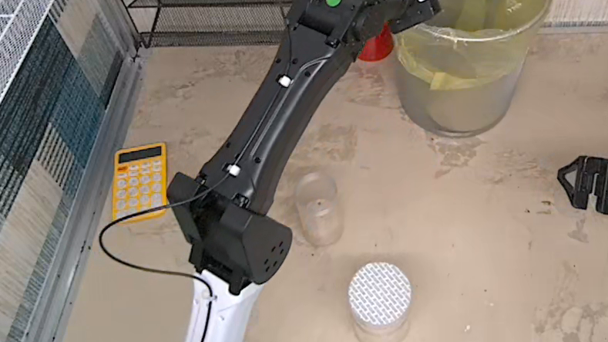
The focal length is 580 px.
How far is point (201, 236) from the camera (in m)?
0.572
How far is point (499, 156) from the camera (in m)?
1.045
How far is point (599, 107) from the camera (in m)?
1.120
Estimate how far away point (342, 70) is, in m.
0.588
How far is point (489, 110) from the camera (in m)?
1.087
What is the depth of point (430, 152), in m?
1.051
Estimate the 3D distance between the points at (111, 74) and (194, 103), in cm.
21.2
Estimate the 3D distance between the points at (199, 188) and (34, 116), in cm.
56.7
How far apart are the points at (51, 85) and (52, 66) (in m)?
0.032
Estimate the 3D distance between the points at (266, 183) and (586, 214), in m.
0.625
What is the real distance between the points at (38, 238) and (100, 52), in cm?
38.3
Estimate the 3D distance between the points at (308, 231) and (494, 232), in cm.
30.0
